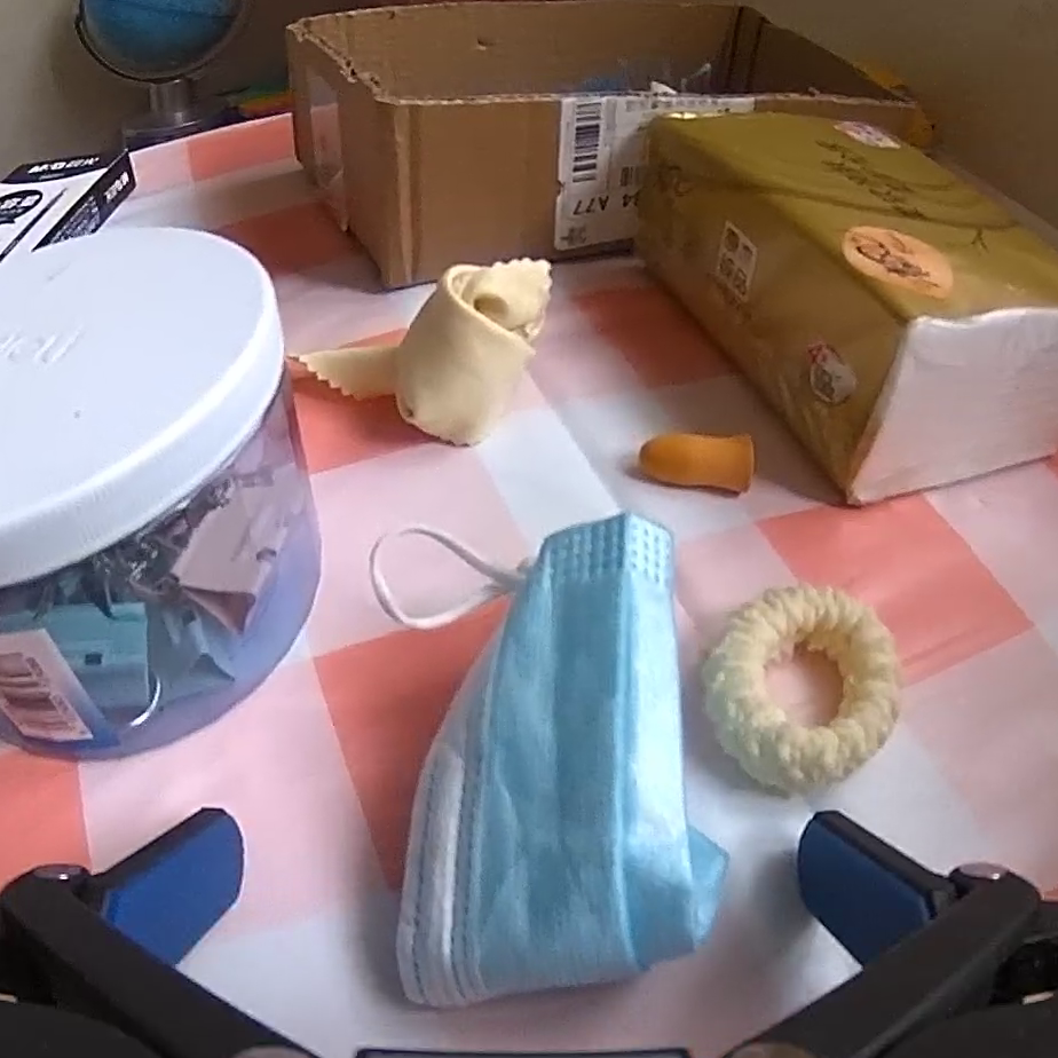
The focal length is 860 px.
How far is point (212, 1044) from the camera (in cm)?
6.3
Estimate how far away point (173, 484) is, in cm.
12.7
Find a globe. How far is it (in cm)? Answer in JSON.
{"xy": [166, 2], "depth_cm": 72.2}
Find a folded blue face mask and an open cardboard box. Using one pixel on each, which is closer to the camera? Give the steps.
Folded blue face mask: pixel (567, 764), depth ≈ 12.9 cm
Open cardboard box: pixel (533, 145), depth ≈ 24.1 cm
Compare the depths: 12.9 < 24.1
Closer to the camera: folded blue face mask
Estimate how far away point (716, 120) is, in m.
0.236
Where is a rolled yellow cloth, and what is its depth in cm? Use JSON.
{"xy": [475, 352], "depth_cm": 20.1}
